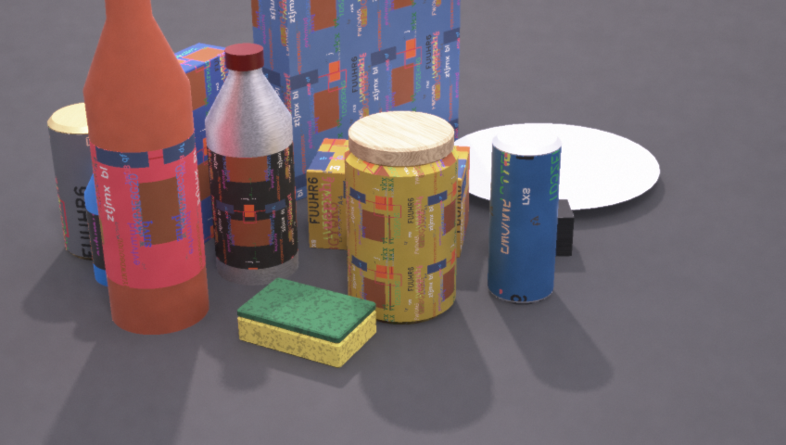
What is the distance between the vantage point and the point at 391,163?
0.86 metres

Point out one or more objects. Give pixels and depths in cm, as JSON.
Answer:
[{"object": "can", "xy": [524, 213], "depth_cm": 90.9}, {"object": "jar", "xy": [402, 215], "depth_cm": 87.5}]

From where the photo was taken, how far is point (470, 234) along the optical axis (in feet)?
3.48

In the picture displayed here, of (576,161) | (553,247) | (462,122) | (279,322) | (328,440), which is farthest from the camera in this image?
(462,122)

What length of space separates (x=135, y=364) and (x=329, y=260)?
210 mm

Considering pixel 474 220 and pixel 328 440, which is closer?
pixel 328 440

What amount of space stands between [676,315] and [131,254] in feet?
1.37

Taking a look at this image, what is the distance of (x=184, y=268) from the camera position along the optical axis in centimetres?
90.0

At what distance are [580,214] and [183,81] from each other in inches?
16.17

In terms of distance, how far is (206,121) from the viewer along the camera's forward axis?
3.095 feet

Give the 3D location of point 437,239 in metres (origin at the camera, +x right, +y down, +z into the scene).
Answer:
(0.033, 0.013, 0.893)

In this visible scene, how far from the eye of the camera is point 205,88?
1002 millimetres

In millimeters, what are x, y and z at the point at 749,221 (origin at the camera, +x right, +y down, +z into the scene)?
(321, -1, 1081)

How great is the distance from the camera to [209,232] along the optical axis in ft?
3.44

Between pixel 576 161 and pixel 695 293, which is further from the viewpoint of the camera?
pixel 576 161

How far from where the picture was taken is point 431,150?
863mm

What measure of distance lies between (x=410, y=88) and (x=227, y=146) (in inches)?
11.89

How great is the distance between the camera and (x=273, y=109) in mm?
933
